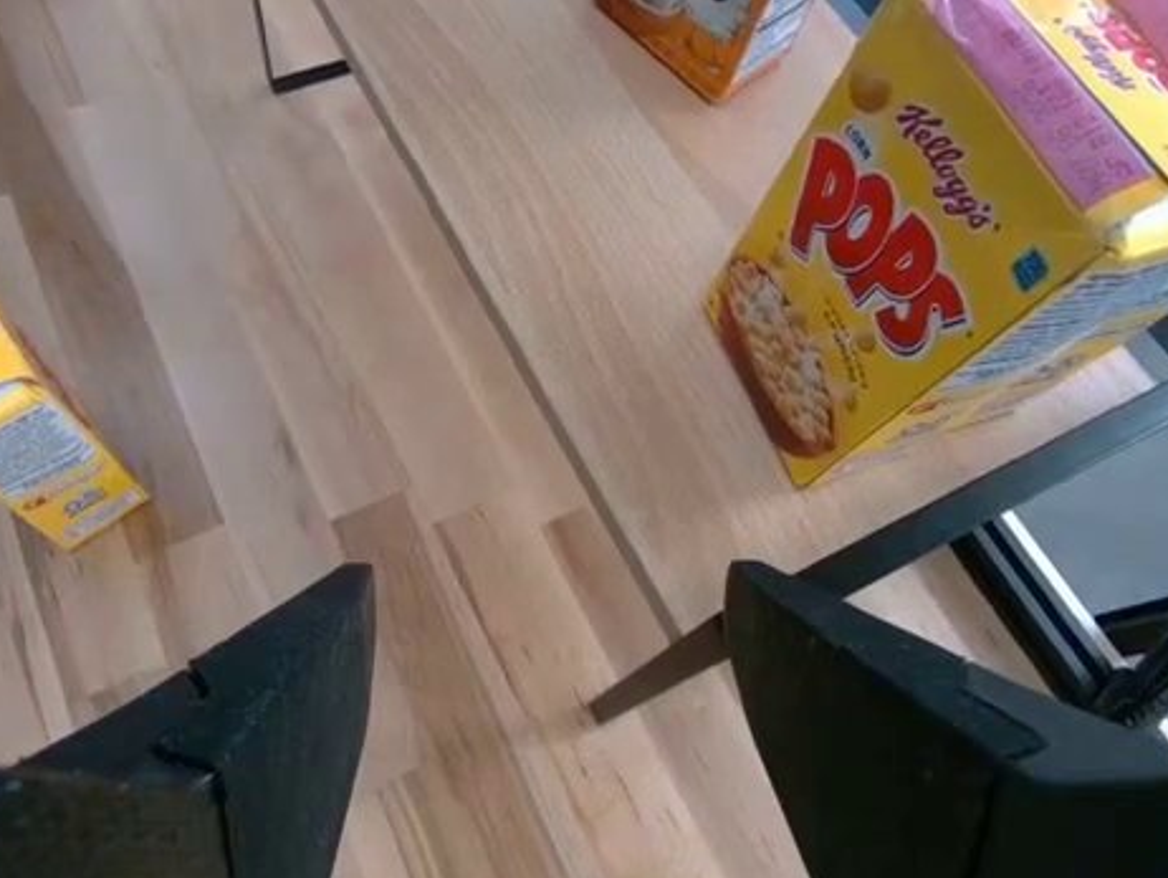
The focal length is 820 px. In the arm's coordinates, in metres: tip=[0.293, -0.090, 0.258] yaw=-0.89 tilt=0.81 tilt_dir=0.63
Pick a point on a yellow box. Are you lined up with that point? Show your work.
Yellow box: at (1, 413)
Spot straight below the gripper: (470, 766)
Error right in the picture ≈ -0.163 m
Error up in the picture ≈ 0.097 m
Picture right, in the arm's axes = (cos(yaw), sin(yaw)) = (cos(-0.89), sin(-0.89)) = (0.629, -0.777)
Picture up, in the arm's axes = (-sin(yaw), cos(yaw)) = (0.777, 0.629)
Move = error right × picture right + error up × picture up = -0.163 × (0.629, -0.777) + 0.097 × (0.777, 0.629) = (-0.027, 0.188) m
New position = tip + move = (0.293, -0.090) + (-0.027, 0.188) = (0.266, 0.098) m
Distance to move = √((-0.027)² + 0.188²) = 0.190 m
Lined up (within 0.02 m)? 0.190 ≥ 0.02, so no
